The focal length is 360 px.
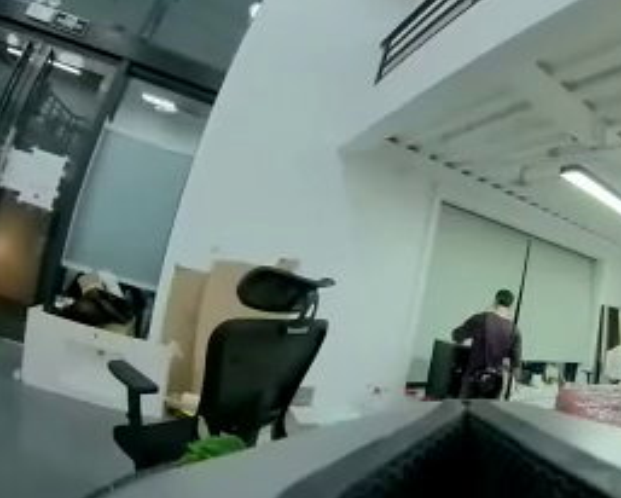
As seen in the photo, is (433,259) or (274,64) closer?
(274,64)

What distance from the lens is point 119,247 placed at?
3.40m

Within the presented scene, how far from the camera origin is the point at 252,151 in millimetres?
3394

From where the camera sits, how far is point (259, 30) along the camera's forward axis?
338.0cm

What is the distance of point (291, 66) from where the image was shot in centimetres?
346.0

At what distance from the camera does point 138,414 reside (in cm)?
126.8

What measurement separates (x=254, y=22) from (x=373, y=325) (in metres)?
3.20

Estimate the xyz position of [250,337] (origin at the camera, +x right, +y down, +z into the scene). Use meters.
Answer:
(-0.188, 0.264, 1.159)

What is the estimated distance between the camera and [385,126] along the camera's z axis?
2.77 meters

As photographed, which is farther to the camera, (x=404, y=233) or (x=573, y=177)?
(x=404, y=233)

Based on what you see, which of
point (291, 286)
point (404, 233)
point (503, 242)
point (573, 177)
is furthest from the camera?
point (503, 242)

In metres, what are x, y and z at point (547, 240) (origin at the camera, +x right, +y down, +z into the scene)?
(3.316, -0.092, 4.442)

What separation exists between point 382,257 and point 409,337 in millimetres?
923

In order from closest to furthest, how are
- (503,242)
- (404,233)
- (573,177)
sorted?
(573,177) → (404,233) → (503,242)

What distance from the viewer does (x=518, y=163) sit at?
315.6 cm

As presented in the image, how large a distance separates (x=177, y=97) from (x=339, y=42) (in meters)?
1.69

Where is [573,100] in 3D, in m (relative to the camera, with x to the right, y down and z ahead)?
(1.632, -0.995, 1.813)

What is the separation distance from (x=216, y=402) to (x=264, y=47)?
3.27 m

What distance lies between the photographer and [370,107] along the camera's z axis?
9.688 feet

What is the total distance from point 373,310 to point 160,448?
263.8 centimetres

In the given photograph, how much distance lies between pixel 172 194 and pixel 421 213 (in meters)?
2.48

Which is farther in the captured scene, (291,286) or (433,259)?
(433,259)

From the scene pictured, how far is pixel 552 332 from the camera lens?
14.894ft
